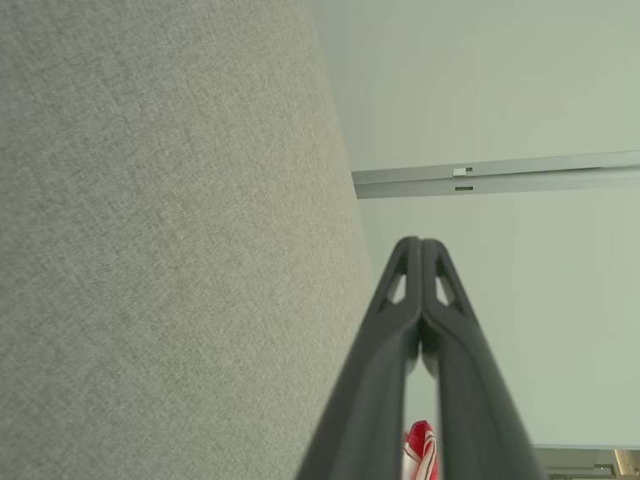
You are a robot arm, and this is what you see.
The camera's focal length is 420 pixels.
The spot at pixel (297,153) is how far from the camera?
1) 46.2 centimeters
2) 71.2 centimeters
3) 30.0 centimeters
3)

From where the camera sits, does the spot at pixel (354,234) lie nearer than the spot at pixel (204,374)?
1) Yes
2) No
2)

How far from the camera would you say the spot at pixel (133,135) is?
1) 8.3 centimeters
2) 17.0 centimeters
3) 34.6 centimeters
2)

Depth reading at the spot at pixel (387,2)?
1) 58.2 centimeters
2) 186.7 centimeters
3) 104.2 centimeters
1)

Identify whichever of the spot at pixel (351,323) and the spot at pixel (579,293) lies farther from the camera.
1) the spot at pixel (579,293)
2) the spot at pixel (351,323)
1)

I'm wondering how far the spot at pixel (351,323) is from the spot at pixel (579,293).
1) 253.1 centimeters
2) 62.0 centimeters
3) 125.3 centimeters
2)

